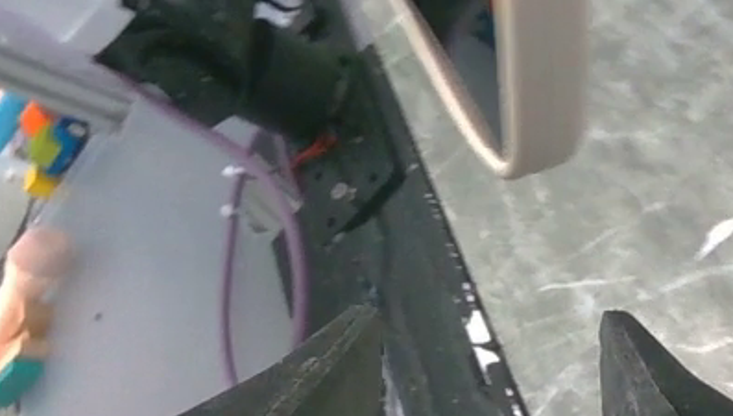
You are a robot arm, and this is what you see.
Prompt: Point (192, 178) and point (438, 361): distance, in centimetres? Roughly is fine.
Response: 34 centimetres

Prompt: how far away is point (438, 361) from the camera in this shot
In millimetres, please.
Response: 391 millimetres

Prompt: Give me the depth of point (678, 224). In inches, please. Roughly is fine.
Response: 12 inches

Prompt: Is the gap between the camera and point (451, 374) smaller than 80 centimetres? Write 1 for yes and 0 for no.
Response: 1

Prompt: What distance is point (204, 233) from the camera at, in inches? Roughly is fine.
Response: 25 inches

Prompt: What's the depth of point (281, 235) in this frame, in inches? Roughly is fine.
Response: 21 inches

